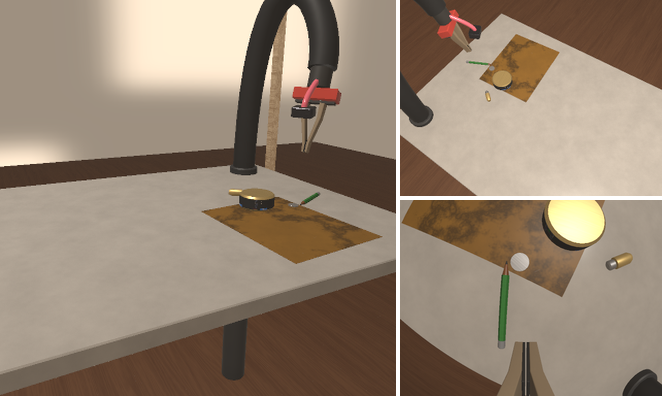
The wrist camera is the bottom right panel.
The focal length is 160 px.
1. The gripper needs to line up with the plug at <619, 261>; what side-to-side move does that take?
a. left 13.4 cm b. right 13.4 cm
b
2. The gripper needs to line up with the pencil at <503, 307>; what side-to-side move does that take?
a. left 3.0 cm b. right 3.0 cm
a
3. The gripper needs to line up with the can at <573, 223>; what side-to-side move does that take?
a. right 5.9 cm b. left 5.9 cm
a
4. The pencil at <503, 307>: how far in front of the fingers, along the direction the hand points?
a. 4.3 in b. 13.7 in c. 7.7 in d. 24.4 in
a
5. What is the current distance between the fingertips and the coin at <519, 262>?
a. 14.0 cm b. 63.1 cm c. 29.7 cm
a
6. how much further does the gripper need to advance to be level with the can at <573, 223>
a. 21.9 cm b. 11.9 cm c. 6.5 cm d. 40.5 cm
b
